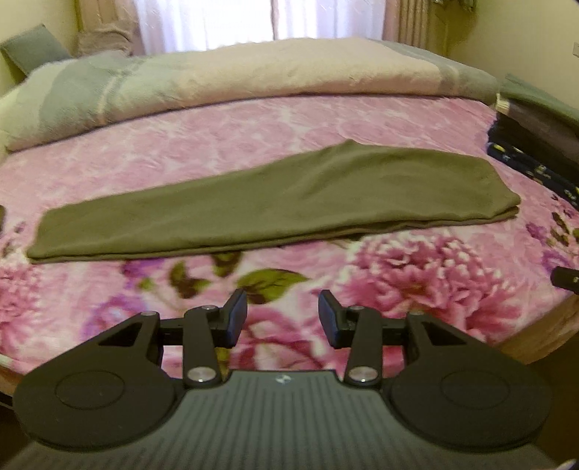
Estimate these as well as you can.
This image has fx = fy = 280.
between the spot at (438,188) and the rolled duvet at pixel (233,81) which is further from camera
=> rolled duvet at pixel (233,81)
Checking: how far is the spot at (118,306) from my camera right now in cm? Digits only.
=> 27
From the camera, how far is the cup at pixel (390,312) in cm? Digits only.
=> No cup in this image.
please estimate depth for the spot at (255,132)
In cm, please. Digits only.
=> 58
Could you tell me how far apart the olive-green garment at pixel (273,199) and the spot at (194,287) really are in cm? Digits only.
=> 17
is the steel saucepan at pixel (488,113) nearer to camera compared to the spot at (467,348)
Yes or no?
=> No steel saucepan visible.
